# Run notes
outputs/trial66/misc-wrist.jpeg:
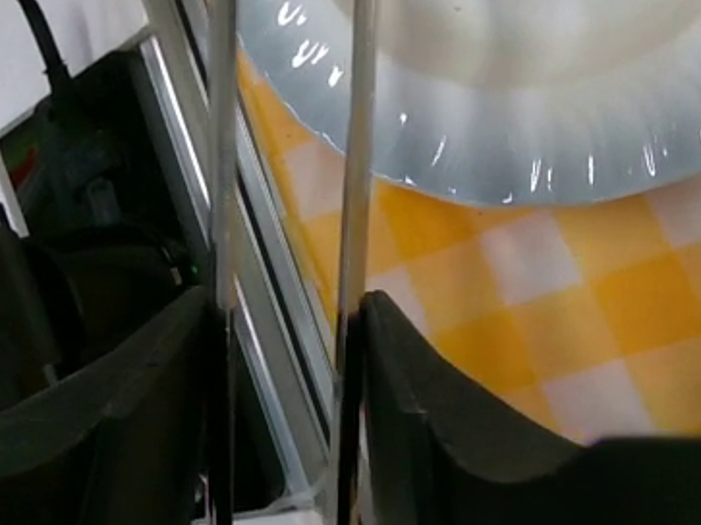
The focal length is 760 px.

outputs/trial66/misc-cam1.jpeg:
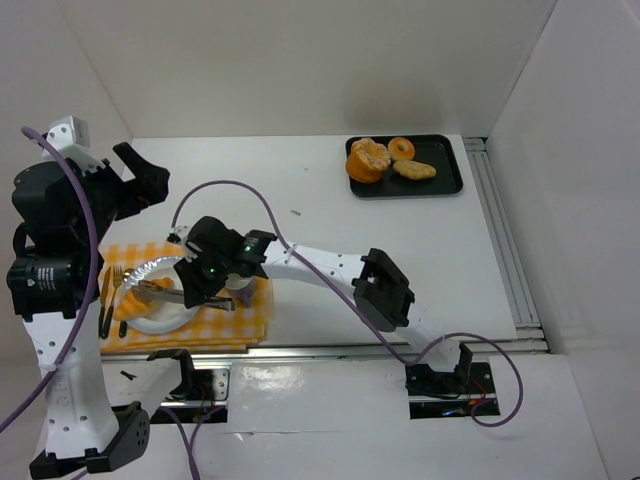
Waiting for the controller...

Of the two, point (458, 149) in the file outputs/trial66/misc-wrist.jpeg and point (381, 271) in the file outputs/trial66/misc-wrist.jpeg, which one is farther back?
point (381, 271) in the file outputs/trial66/misc-wrist.jpeg
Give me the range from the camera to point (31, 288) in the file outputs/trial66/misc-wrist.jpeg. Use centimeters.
22.6
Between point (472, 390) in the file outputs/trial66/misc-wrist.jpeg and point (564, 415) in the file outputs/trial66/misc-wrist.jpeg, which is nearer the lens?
point (472, 390) in the file outputs/trial66/misc-wrist.jpeg
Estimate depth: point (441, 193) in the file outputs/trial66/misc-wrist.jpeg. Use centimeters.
21.2
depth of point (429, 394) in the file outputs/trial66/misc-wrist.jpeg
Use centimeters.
9.2
